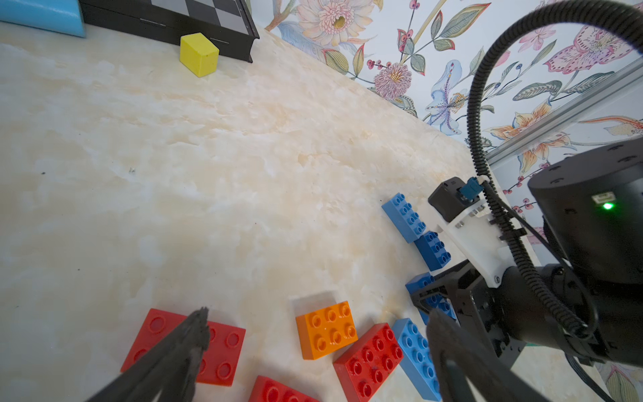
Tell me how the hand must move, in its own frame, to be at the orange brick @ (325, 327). It's 5 mm to the right, 89 mm down and 60 mm forward in the gripper's frame.
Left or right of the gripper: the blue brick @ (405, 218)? Going by the photo, right.
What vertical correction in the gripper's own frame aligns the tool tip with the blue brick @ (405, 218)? The gripper's vertical error to the blue brick @ (405, 218), expressed in its own frame, is 82 mm down.
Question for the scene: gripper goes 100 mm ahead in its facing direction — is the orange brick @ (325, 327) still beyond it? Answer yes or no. No
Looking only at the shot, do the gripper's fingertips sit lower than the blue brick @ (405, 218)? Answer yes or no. Yes.
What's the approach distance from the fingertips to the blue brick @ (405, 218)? 208 mm ahead.
